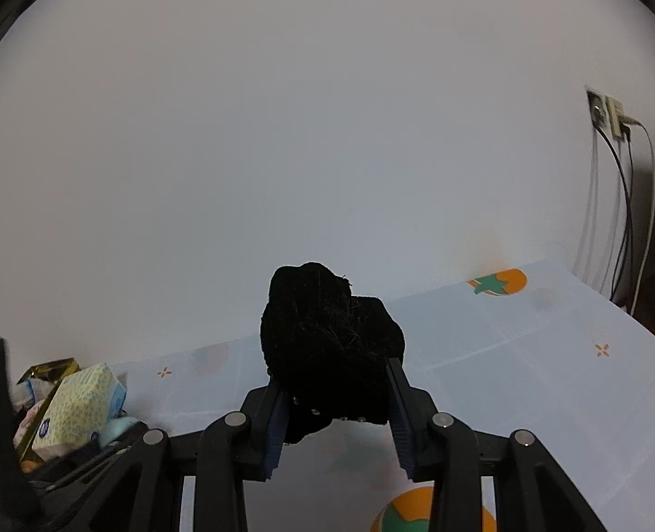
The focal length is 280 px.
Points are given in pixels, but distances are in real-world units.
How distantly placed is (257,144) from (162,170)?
104 mm

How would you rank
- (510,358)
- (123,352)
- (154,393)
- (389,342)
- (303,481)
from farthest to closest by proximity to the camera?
1. (123,352)
2. (154,393)
3. (510,358)
4. (303,481)
5. (389,342)

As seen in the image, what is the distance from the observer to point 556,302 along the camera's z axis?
250 millimetres

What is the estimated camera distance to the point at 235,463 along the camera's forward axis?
57 millimetres

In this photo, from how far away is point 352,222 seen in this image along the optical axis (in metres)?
0.297

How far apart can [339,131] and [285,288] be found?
0.213 meters

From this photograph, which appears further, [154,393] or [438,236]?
[438,236]

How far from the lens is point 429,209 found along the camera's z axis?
30.3 centimetres

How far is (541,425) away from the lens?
0.432ft

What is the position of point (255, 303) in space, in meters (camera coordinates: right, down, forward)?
(-0.083, 0.042, 0.314)

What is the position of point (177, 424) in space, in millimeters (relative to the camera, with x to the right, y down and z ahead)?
(-137, 138, 199)

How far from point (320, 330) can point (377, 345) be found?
0.082 feet

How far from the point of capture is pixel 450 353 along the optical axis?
0.749 ft

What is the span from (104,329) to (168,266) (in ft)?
0.509

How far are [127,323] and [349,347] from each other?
339mm

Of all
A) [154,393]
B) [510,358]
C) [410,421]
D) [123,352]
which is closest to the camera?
[410,421]

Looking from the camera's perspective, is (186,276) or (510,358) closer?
(510,358)

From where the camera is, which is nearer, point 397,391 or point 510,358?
point 397,391

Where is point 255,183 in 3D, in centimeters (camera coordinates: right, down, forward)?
(-7.1, -8.2, 26.8)

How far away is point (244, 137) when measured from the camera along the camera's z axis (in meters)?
0.249

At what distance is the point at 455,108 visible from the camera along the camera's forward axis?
10.31 inches

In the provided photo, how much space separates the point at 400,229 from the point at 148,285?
29.8 centimetres

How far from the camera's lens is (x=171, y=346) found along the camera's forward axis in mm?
318
